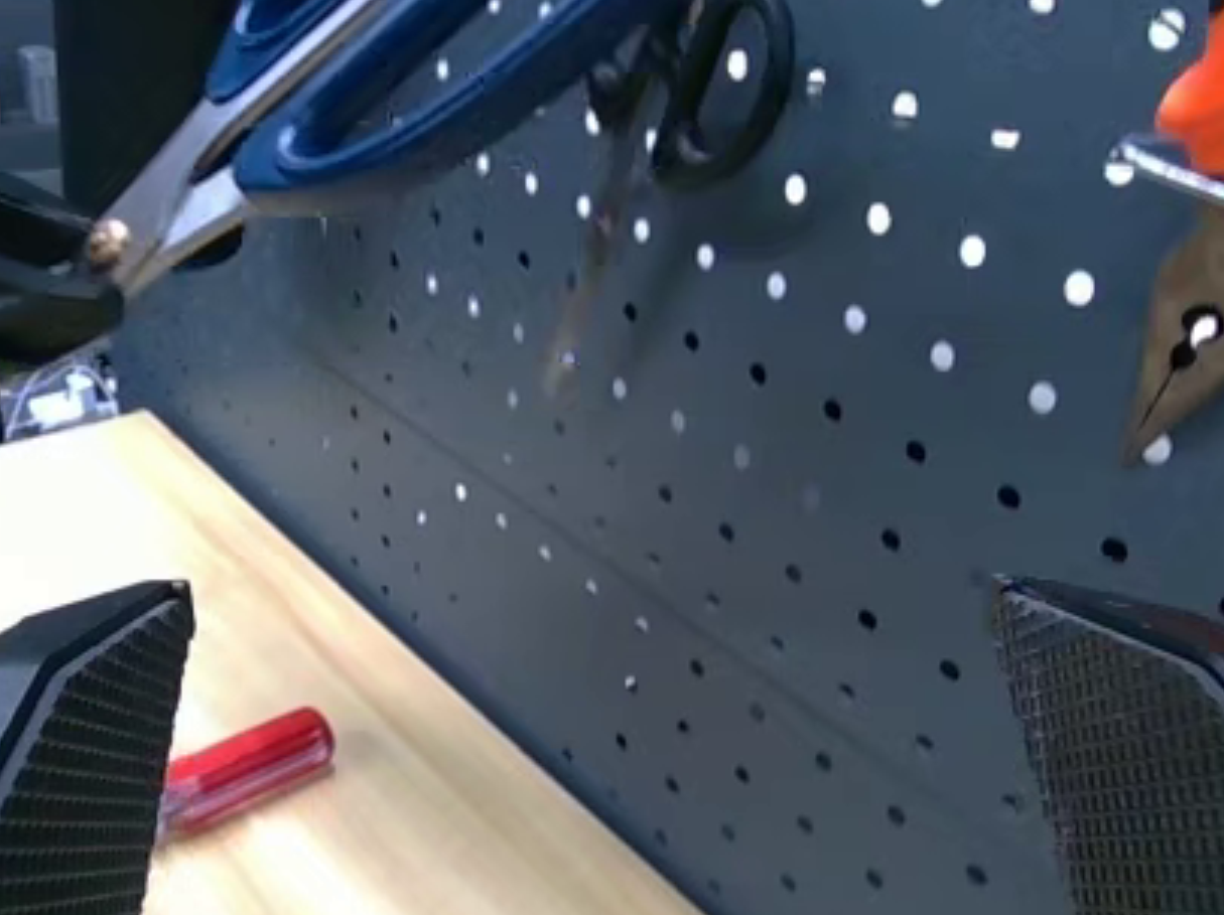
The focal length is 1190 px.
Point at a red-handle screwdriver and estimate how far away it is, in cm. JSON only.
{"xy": [246, 762], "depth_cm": 40.9}
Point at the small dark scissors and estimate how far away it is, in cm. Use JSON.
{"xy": [681, 86], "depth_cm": 26.8}
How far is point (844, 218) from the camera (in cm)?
25.4
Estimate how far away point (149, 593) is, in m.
0.10
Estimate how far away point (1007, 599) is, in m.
0.10
